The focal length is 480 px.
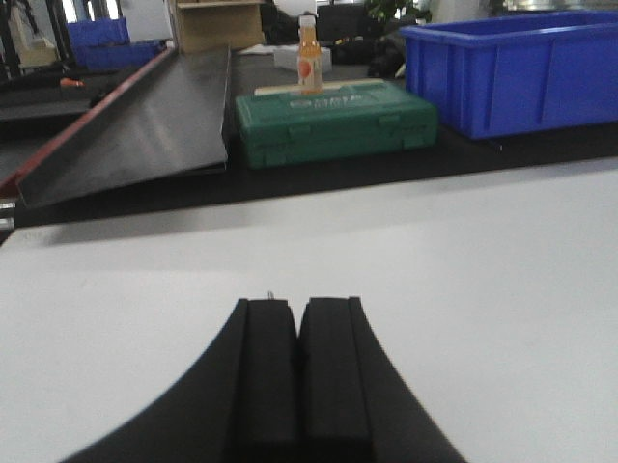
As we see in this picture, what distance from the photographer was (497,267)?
55.3 centimetres

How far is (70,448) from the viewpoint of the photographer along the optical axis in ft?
1.197

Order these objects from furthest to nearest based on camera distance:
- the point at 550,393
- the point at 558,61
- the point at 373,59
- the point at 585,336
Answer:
the point at 373,59, the point at 558,61, the point at 585,336, the point at 550,393

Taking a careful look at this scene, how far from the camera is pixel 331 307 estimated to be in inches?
4.44

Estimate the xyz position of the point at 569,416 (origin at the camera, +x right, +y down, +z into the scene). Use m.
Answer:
(0.203, 0.153, 0.358)

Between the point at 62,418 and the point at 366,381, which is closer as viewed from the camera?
the point at 366,381

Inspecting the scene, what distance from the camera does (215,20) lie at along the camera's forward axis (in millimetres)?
2498

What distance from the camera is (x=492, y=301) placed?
0.494 metres

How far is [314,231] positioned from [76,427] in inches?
14.88

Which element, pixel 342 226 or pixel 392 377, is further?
pixel 342 226

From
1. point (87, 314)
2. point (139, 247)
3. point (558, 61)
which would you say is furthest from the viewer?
point (558, 61)

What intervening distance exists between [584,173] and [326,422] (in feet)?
2.812

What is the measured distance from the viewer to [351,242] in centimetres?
63.5

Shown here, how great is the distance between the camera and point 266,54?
2312 millimetres

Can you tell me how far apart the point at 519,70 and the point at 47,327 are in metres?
0.797

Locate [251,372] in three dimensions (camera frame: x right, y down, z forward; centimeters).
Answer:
(-0.9, 3.1, 9.2)

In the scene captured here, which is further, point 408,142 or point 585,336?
point 408,142

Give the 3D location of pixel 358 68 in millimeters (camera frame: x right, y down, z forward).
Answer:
(221, -522, 1735)

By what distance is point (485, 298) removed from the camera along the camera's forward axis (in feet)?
1.643

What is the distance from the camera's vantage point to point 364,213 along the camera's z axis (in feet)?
2.335

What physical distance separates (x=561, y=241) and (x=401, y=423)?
60.8cm

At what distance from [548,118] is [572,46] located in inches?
4.83

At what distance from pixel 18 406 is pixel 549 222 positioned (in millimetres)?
641
